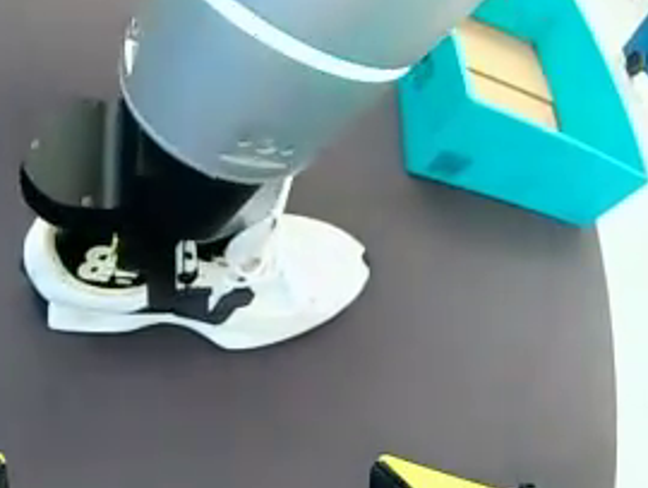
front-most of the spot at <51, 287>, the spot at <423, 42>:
the spot at <423, 42>
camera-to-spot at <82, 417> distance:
364 millimetres
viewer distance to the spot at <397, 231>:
543 millimetres
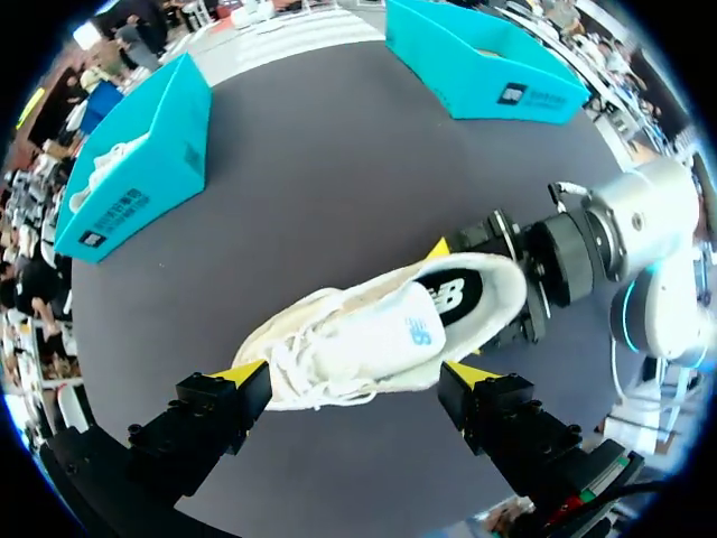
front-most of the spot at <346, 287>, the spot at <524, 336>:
the spot at <524, 336>
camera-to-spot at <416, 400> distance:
242 millimetres
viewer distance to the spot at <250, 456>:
228 millimetres
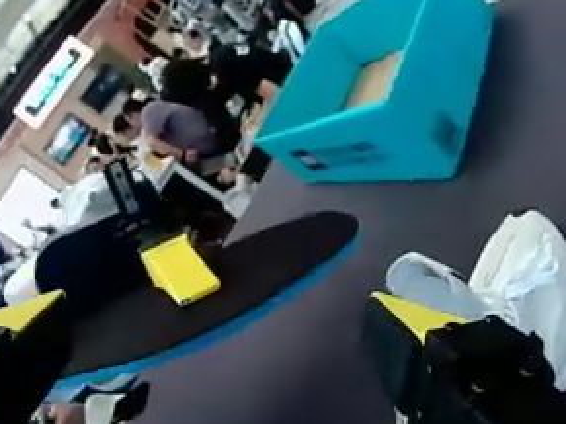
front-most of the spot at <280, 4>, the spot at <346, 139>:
the spot at <346, 139>
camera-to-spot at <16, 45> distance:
5314 millimetres
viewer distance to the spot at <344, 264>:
572 millimetres
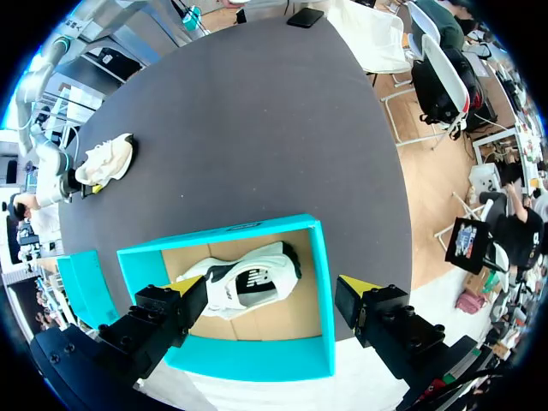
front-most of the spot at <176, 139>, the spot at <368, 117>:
the spot at <368, 117>
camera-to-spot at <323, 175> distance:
342 millimetres
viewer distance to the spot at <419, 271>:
1006 millimetres
